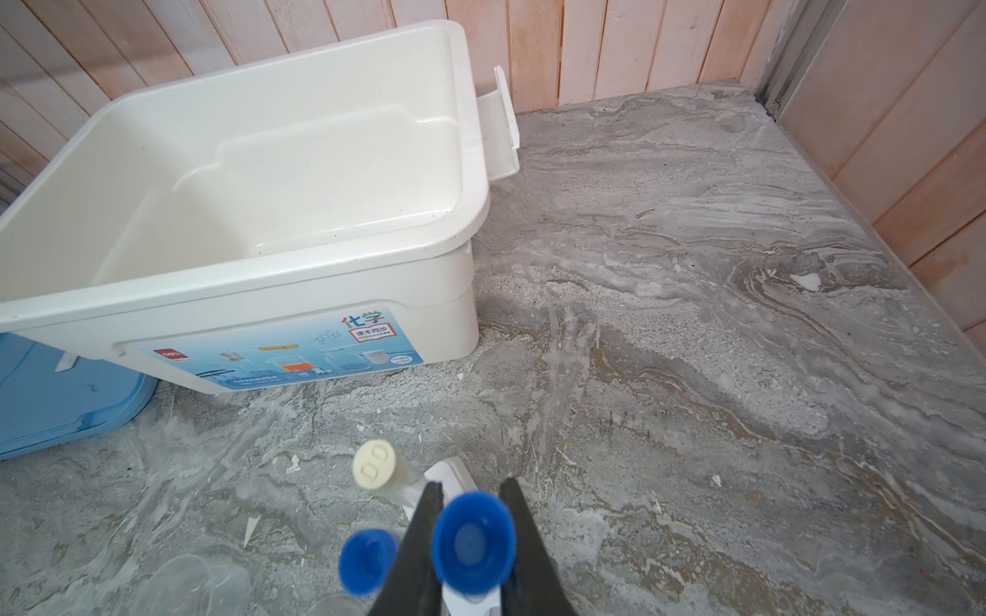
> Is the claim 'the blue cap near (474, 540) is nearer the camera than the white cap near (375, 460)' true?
yes
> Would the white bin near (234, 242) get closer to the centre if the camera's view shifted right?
no
